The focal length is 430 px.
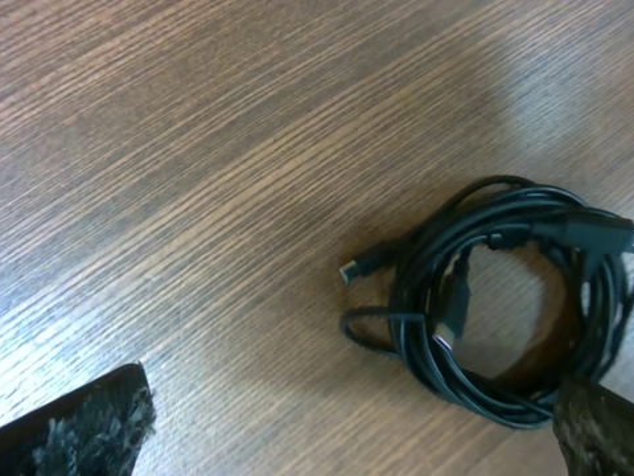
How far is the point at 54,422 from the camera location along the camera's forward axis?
0.07 metres

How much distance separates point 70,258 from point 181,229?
4.2cm

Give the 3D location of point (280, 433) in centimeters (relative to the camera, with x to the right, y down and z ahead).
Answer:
(-1.4, 7.9, 17.6)

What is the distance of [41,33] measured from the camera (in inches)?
6.87

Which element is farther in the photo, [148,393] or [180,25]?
[180,25]

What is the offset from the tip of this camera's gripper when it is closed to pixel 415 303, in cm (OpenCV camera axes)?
(2.9, -0.9, 6.6)

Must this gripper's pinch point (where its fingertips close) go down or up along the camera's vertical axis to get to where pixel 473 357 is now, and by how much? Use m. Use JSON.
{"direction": "down", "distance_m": 0.019}

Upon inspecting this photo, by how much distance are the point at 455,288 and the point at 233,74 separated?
0.12 metres

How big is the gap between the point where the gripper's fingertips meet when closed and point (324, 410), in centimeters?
9.2

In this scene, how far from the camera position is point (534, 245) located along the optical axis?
188 mm

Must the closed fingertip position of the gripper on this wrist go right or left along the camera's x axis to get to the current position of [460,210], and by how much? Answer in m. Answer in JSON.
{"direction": "right", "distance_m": 0.049}

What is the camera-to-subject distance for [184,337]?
17.4cm

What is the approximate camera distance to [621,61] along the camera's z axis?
200 millimetres

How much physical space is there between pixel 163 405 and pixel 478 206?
146mm

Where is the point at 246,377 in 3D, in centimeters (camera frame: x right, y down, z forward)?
(-2.8, 5.6, 17.6)

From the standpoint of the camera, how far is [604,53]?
0.20m

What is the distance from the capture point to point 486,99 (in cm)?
19.2

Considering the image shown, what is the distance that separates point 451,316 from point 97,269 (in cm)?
13.4

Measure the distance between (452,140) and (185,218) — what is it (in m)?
0.12

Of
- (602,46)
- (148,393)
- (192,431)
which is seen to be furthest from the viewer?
(602,46)

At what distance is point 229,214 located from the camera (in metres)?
0.18

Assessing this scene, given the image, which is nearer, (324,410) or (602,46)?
(324,410)

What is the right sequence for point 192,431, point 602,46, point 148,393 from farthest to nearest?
point 602,46
point 192,431
point 148,393

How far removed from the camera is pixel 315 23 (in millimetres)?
185

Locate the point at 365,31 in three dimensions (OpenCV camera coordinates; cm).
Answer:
(2.1, -9.1, 18.7)

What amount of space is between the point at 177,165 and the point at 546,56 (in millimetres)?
177
